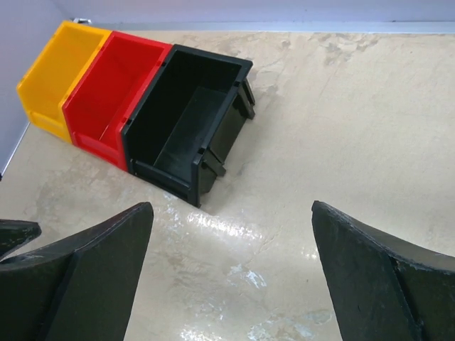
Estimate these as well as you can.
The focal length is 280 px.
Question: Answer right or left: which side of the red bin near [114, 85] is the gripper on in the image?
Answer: Right

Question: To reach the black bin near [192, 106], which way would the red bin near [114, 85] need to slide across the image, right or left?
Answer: Right

